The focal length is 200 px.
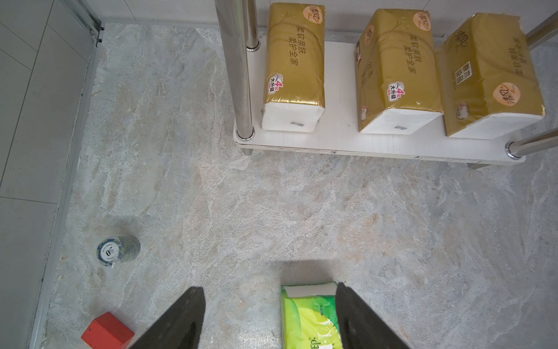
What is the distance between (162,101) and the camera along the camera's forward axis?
1.265 ft

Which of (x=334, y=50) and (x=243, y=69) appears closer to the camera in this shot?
(x=243, y=69)

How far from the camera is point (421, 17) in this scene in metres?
0.27

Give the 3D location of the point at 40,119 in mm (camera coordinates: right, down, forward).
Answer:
(-405, -105, 342)

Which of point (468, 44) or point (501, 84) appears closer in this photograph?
point (501, 84)

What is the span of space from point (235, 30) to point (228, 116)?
0.769ft

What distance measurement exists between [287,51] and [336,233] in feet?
0.93

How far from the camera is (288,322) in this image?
10.61 inches

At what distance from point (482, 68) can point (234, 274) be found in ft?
1.52

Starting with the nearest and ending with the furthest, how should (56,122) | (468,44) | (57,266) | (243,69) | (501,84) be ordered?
(243,69), (501,84), (468,44), (57,266), (56,122)

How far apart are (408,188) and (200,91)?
44.4 centimetres

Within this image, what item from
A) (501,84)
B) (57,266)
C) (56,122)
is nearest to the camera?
(501,84)

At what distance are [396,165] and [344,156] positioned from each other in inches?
4.13

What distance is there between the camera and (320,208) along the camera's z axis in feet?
1.18

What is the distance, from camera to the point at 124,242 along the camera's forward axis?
30.2 cm

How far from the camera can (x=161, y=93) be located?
389 millimetres

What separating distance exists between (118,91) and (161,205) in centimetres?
23.6

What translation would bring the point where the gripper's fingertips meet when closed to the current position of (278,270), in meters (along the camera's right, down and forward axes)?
(0.012, 0.091, 0.241)

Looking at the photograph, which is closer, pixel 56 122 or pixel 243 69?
pixel 243 69

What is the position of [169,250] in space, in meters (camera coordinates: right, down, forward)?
(-0.174, 0.108, 0.335)

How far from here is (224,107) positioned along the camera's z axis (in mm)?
389

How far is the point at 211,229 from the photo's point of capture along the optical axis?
0.34m

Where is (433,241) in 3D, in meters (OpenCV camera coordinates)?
(0.297, 0.100, 0.358)

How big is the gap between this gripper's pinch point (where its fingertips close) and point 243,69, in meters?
0.18

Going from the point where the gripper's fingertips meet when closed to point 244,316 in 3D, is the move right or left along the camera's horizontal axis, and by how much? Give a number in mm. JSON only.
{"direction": "left", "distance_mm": 44}

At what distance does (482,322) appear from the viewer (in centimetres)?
33.6

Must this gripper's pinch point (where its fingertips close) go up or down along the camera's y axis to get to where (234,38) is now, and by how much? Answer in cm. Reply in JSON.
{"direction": "up", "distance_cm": 16.3}
